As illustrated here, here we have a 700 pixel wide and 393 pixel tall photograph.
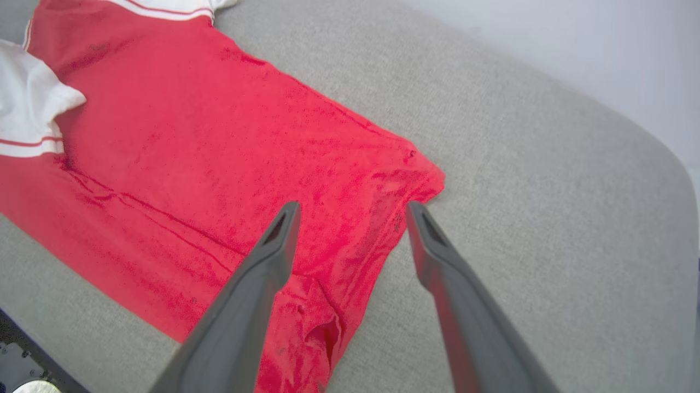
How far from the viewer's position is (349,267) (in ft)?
0.65

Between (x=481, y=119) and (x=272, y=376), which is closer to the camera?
(x=272, y=376)

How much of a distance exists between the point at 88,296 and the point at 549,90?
0.50m

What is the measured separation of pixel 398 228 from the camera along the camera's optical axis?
215 mm

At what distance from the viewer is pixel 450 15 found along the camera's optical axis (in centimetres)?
46.8

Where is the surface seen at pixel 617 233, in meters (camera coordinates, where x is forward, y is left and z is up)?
(0.244, -0.255, -0.040)

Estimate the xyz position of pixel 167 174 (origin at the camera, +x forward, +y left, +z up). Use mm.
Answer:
(224, 153, 15)

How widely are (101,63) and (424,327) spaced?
391 millimetres

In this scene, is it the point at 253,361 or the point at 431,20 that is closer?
the point at 253,361

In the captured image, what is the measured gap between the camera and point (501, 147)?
26.2 cm

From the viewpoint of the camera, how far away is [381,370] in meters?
0.19

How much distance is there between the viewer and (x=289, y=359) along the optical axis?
18.2 cm

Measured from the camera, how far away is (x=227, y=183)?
8.77 inches

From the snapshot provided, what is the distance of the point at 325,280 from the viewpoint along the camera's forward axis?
194 mm

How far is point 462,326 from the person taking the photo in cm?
6.3

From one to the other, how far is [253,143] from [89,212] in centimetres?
14.3

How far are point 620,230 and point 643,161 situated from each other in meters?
0.11

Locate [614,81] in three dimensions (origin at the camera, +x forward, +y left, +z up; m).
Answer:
(0.412, -0.430, 0.180)

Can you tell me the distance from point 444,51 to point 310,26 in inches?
6.15

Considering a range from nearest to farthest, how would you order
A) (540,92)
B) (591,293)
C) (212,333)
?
(212,333) → (591,293) → (540,92)

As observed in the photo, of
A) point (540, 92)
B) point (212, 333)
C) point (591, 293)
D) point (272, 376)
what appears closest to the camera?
point (212, 333)

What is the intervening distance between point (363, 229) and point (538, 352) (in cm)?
16.8
